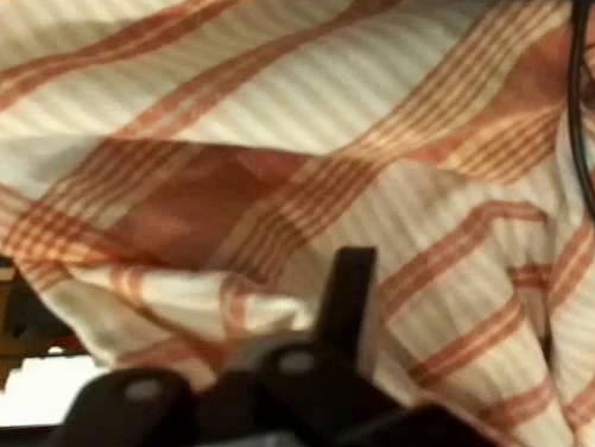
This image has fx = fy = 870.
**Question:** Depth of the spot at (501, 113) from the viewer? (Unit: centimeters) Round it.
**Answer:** 21 cm, roughly.

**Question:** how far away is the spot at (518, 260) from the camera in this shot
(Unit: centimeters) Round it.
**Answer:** Maybe 26 cm.

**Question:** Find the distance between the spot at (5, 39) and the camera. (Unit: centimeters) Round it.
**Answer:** 23 cm.

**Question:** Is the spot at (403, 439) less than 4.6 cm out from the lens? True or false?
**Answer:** false

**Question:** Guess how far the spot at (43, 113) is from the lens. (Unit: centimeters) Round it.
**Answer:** Close to 23 cm.

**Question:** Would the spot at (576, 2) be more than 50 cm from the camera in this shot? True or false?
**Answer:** false

